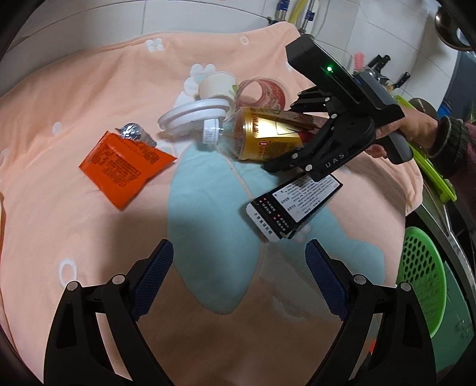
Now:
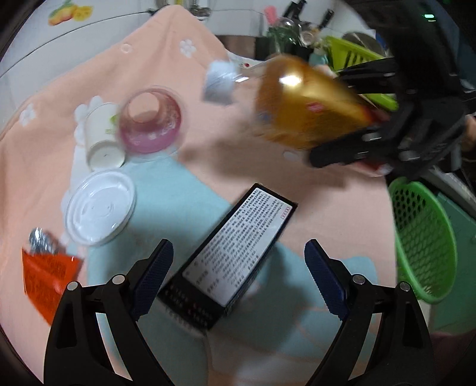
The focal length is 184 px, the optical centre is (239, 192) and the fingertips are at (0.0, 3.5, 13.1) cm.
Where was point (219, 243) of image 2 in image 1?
[297, 186]
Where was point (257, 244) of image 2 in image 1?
[319, 194]
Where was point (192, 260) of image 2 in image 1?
[280, 188]
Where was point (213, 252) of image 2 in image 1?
[293, 189]
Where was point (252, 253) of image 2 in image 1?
[316, 198]
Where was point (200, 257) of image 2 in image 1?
[285, 188]
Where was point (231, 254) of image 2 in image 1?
[303, 194]
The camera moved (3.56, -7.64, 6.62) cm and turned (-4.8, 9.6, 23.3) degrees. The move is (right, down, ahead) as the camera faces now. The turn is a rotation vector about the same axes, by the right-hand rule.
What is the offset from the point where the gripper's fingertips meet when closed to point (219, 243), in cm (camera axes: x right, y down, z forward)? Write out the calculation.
Same point in image 1: (297, 186)
Lens distortion: small
Corrected for the turn = (297, 186) rotated by (4.8, -9.6, -23.3) degrees = (256, 155)
Parallax in y = 155 - 243 = -88 px
Pixels from centre = 155 - 192 = -37 px
Depth = (focal length * move down - pixels from centre * move ahead) / parallax = (184 * (-7.64) - (-37) * 6.62) / (-88) = (-1405.76 - (-244.94)) / (-88) = -1160.82 / (-88) = 13.2 cm
Right of the camera ~ -1.5 cm
Down from the camera ~ 3.8 cm
Offset = (right, down, depth) - fingertips = (-1.5, 3.8, 13.2) - (0.0, 3.5, 13.1) = (-1.5, 0.3, 0.1) cm
Between the fingers? yes
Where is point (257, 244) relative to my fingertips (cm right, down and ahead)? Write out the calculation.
Same point in image 1: (319, 194)
Lens distortion: small
Corrected for the turn = (319, 194) rotated by (4.8, -9.6, -23.3) degrees = (277, 155)
Parallax in y = 155 - 244 = -89 px
Pixels from centre = 155 - 192 = -37 px
Depth = (focal length * move down - pixels from centre * move ahead) / parallax = (184 * (-7.64) - (-37) * 6.62) / (-89) = (-1405.76 - (-244.94)) / (-89) = -1160.82 / (-89) = 13.0 cm
Right of the camera = (x - centre x) * depth / focal length = (257 - 239) * 13.0 / 184 = 1.3 cm
Down from the camera = (y - centre y) * depth / focal length = (244 - 192) * 13.0 / 184 = 3.7 cm
Offset = (right, down, depth) - fingertips = (1.3, 3.7, 13.0) - (0.0, 3.5, 13.1) = (1.3, 0.2, -0.1) cm
Between the fingers? yes
